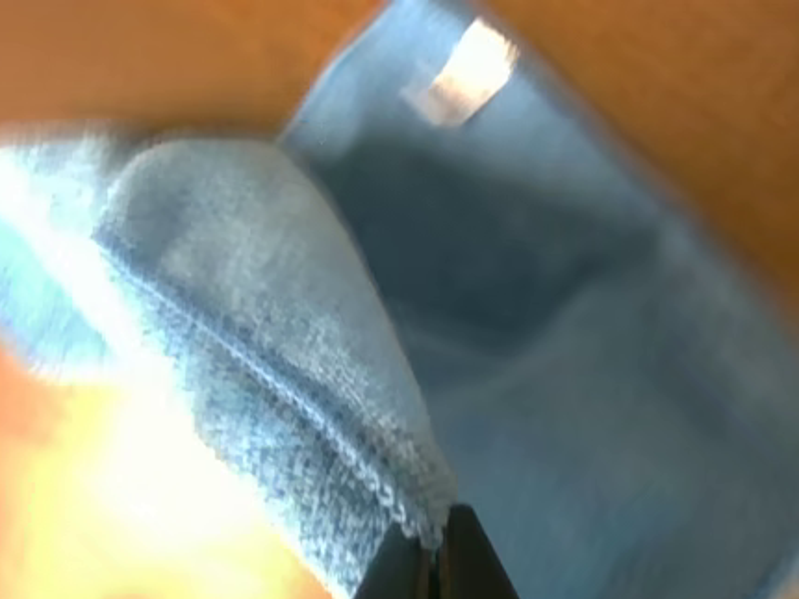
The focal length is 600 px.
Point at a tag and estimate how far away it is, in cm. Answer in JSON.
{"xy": [468, 69], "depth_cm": 23.1}
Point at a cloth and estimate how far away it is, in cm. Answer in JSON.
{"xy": [614, 388], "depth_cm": 23.8}
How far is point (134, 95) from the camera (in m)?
0.250
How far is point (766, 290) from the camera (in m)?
0.226
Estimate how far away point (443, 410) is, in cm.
24.5
